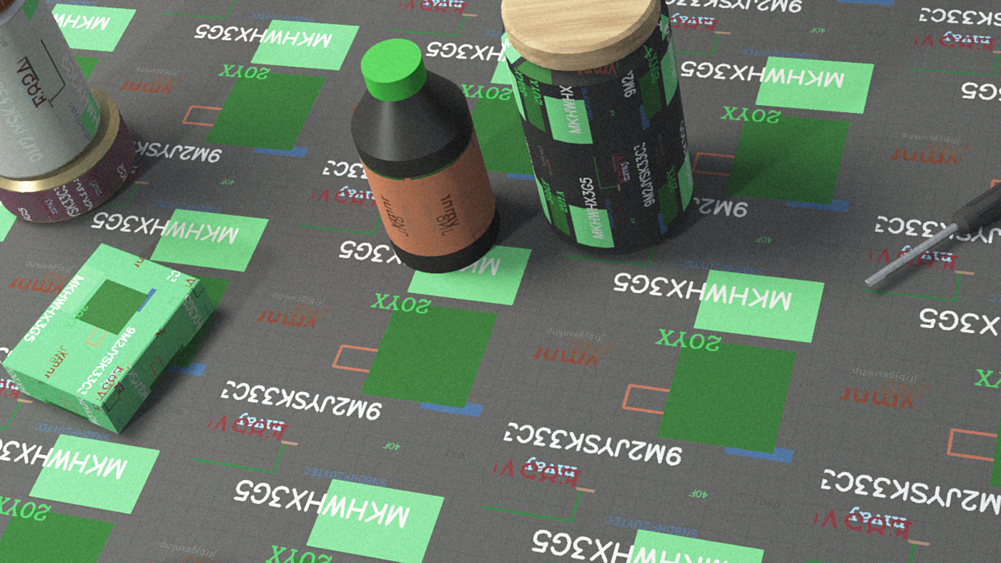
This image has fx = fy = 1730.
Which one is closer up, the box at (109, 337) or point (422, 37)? The box at (109, 337)
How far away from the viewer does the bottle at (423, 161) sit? 0.855 m
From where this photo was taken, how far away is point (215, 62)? 1.060 m
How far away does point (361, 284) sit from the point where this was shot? 0.927 m
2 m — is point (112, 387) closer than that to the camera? Yes
